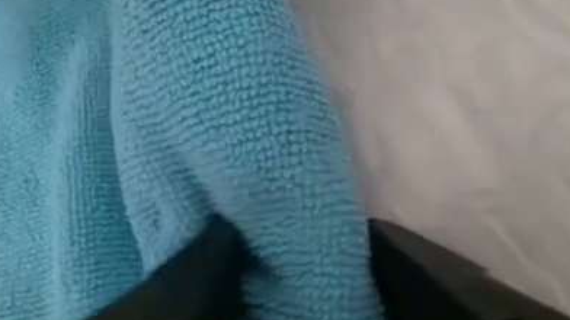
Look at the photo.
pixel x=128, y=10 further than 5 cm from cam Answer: yes
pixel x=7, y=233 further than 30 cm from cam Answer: no
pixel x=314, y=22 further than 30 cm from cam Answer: no
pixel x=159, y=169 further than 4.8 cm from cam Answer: yes
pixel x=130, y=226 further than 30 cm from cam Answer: no
